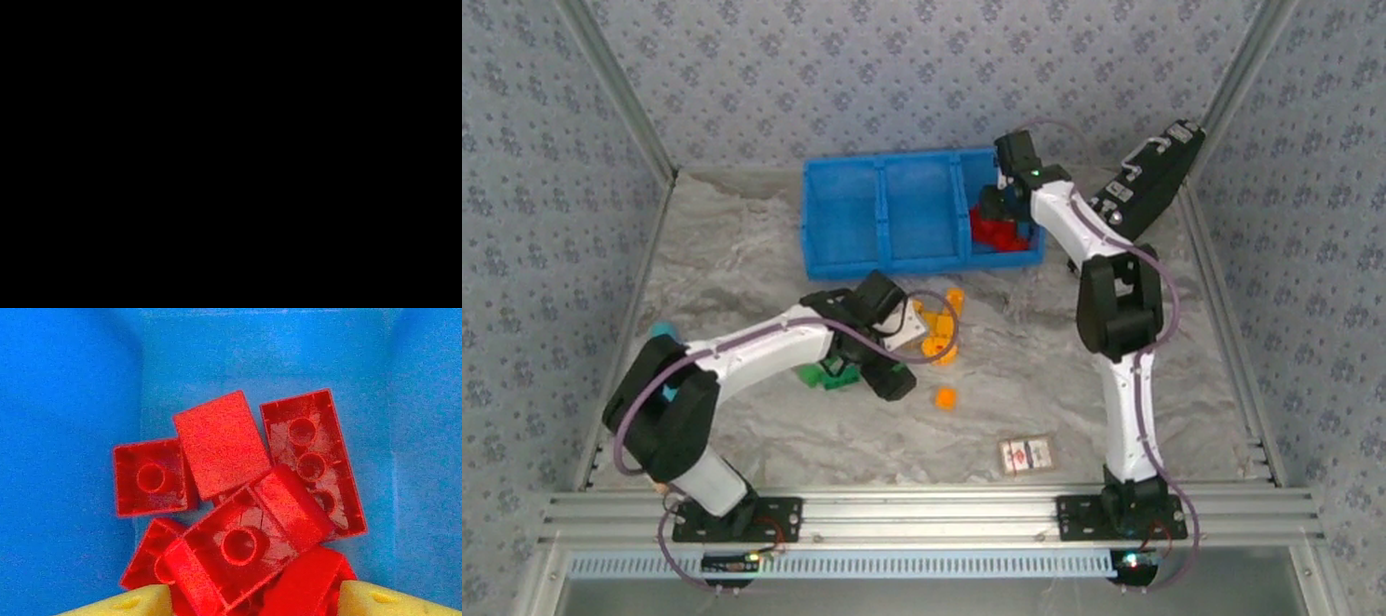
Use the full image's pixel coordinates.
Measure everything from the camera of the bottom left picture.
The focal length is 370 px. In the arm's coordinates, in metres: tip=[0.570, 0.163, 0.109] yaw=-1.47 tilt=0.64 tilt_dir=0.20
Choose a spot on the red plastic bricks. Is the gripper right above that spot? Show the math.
Red plastic bricks: pixel (233, 519)
Spot straight below the gripper: (263, 582)
Gap right in the image ≈ -0.010 m
Gap up in the image ≈ 0.022 m
Image right, in the arm's axes = (cos(yaw), sin(yaw)) = (cos(-1.47), sin(-1.47)) = (0.101, -0.995)
Image up, in the arm's axes = (-sin(yaw), cos(yaw)) = (0.995, 0.101)
Move = gap right · image right + gap up · image up = -0.010 · (0.101, -0.995) + 0.022 · (0.995, 0.101) = (0.021, 0.012) m
New position = tip + move = (0.570, 0.163) + (0.021, 0.012) = (0.591, 0.175) m
Distance to move = √(0.021² + 0.012²) = 0.024 m
Lined up (within 0.02 m)? 0.024 ≥ 0.02, so no
